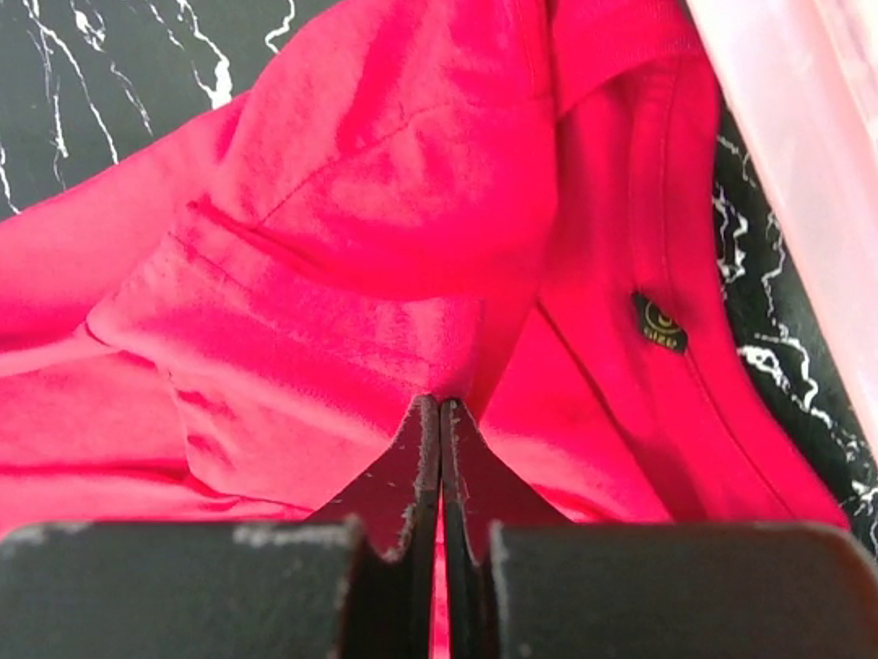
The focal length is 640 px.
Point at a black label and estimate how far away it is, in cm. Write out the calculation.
Position in the image: (659, 327)
Edge pixels: (634, 306), (683, 350)
Size in pixels = √((683 − 634)² + (350 − 306)²) = 66 px
True size ≈ 2.0 cm
Distance from the camera = focal length × true size ÷ size in pixels = 640 × 2.0 ÷ 66 = 19.4 cm
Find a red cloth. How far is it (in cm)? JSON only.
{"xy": [434, 205], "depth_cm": 19.9}
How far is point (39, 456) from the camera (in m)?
0.35
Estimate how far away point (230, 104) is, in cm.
24.4
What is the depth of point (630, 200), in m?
0.19
